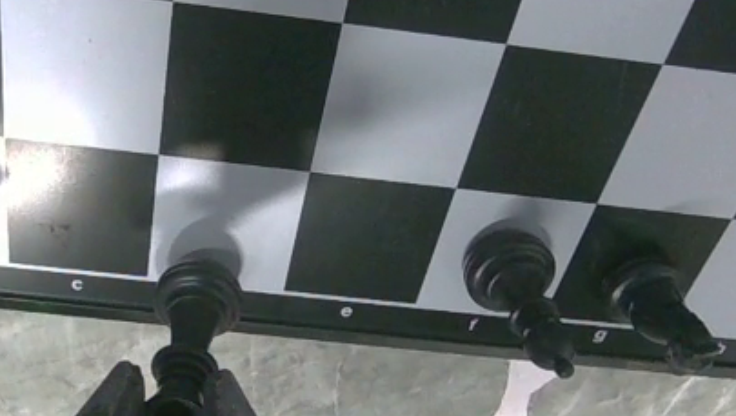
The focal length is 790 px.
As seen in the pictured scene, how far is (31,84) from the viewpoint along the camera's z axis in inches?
5.74

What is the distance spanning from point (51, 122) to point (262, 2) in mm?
48

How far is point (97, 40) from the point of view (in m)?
0.144

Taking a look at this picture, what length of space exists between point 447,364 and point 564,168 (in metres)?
0.074

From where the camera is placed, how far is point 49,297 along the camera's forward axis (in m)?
0.173

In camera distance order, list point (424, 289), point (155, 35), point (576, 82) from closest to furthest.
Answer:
1. point (155, 35)
2. point (576, 82)
3. point (424, 289)

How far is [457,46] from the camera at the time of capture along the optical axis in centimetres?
15.7

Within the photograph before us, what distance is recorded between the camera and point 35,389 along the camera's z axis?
0.208 metres

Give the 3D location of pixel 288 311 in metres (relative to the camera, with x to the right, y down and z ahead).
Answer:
(-0.019, 0.025, 0.185)

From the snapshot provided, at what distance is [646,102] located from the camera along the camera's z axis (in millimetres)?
171

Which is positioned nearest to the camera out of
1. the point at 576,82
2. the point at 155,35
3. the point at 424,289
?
the point at 155,35

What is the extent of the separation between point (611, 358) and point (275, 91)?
11.2 centimetres

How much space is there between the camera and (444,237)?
0.180 meters

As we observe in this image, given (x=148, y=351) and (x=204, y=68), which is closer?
(x=204, y=68)

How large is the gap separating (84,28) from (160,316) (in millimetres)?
61

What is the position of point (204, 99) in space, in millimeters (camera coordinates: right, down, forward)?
(-32, -21, 154)

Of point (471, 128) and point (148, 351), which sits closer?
point (471, 128)

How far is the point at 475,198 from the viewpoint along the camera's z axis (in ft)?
0.578

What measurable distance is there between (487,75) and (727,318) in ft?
0.309

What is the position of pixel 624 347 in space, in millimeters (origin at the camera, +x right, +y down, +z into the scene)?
(62, 35, 207)

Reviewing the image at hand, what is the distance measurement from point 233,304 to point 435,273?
0.157 feet

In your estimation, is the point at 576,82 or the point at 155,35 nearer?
the point at 155,35

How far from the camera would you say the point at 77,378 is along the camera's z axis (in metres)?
0.208
